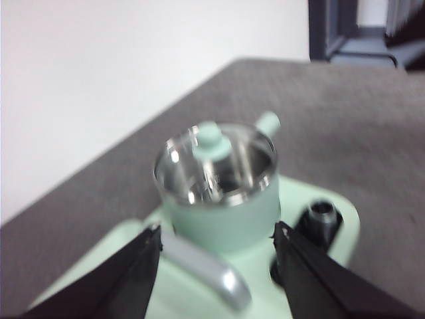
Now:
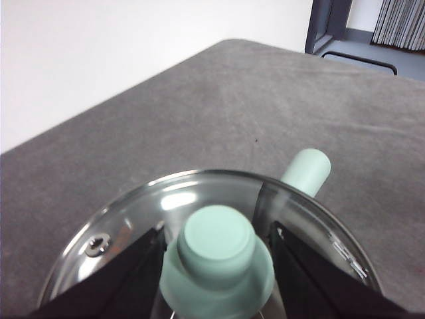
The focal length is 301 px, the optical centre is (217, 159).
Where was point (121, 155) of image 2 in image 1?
hidden
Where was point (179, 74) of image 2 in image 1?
[202, 91]
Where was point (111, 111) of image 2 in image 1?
[159, 121]
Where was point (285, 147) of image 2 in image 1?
hidden
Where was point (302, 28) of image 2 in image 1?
[302, 38]
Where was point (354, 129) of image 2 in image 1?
[324, 107]
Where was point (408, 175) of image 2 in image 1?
[356, 129]
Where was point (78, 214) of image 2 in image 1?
[151, 176]
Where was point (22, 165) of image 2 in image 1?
[113, 158]
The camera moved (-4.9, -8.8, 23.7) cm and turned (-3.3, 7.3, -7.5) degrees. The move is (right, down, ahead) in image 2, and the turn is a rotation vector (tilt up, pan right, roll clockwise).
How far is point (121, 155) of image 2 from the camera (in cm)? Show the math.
Same point in image 1: hidden, so can't triangulate
Depth by eye ~ 44.4 cm
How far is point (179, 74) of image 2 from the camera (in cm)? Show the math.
Same point in image 1: (202, 91)
Lens distortion: small
With the camera's turn undone = (202, 91) rotated by (3.3, -7.3, 7.5) degrees = (173, 68)
Parallax in x = 173 - 179 = -6 px, too small to triangulate
Depth by eye ~ 65.6 cm
